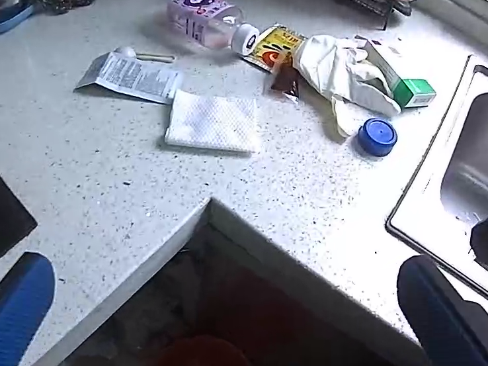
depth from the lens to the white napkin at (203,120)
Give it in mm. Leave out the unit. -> 415
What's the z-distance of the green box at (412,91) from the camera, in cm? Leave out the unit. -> 44
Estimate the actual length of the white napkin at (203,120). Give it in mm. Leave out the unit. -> 90
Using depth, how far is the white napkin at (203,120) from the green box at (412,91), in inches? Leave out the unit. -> 10
